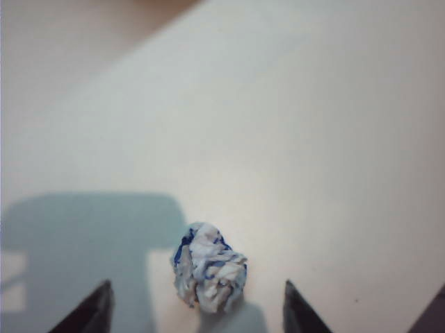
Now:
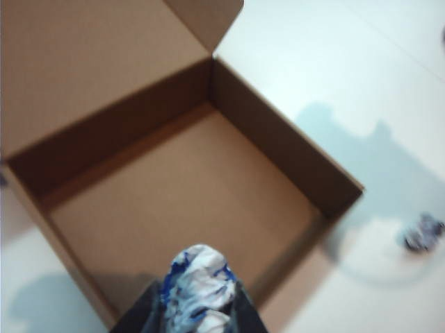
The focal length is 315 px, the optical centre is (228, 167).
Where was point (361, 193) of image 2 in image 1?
out of view
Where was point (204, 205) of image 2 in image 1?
out of view
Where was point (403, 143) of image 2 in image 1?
out of view
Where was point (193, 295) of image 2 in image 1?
moved
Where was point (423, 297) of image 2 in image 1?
out of view
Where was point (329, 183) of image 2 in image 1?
out of view
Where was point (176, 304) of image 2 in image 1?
moved
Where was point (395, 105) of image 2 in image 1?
out of view
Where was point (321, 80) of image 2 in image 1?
out of view
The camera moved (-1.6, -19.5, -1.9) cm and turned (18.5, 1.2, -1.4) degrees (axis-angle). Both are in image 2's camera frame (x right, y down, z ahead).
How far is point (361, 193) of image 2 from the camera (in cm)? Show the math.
Same point in image 1: out of view, so can't triangulate
Depth ≈ 25.8 cm
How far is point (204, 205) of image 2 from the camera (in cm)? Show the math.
Same point in image 1: out of view, so can't triangulate
Depth ≈ 29.2 cm
